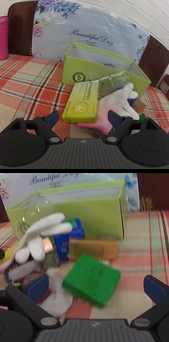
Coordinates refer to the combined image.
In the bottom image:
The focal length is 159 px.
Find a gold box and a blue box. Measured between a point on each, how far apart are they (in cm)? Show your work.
Gold box: pixel (95, 249), depth: about 25.7 cm
Blue box: pixel (71, 236), depth: about 26.5 cm
Offset in the image plane: about 4.5 cm
Depth offset = 26.5 - 25.7 = 0.8 cm
Distance = sqrt(offset in the image plane^2 + depth offset^2) = sqrt(4.5^2 + 0.8^2) = 4.6 cm
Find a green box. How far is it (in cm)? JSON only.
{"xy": [92, 280], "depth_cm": 19.8}
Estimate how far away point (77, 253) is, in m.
0.256
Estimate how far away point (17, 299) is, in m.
0.070
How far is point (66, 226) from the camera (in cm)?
25.8
